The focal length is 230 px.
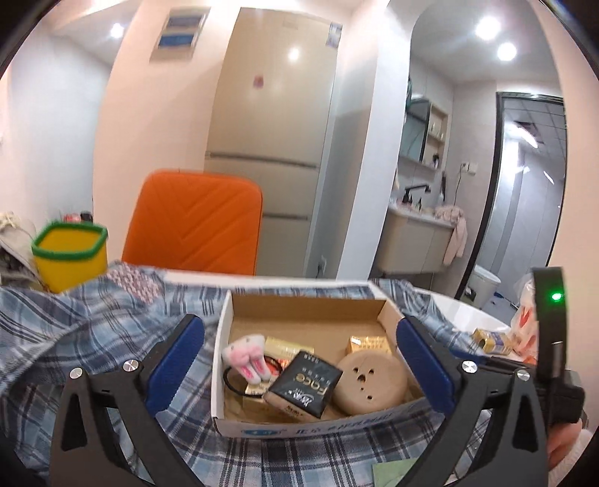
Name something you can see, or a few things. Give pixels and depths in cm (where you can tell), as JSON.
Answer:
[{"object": "pink plush bunny hair tie", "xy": [245, 356]}, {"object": "open cardboard box", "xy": [299, 305], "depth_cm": 31.4}, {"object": "orange chair", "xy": [198, 221], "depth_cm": 45.7}, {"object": "blue plaid shirt", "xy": [75, 310]}]

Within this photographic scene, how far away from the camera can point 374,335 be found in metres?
0.313

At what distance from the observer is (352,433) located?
6.41 inches

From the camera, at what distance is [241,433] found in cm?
13.8

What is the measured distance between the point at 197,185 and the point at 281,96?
66.5 cm

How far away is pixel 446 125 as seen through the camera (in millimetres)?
1598

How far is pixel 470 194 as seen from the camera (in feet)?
5.071

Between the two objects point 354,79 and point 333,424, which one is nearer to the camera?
point 333,424

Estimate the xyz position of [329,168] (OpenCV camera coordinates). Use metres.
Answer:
(0.217, -0.557, 1.506)

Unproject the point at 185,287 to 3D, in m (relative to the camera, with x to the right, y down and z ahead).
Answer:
(-0.182, 0.062, 0.339)

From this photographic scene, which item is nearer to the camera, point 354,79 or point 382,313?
point 382,313

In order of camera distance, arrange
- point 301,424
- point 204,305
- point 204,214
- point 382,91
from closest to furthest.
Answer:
point 301,424 → point 204,305 → point 204,214 → point 382,91

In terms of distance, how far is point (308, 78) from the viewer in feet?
2.730

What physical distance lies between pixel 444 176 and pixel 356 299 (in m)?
2.130

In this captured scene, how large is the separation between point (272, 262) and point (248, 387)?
37.11 inches

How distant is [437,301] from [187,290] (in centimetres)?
51.3

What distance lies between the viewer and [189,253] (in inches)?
18.40

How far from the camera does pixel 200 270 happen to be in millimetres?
462
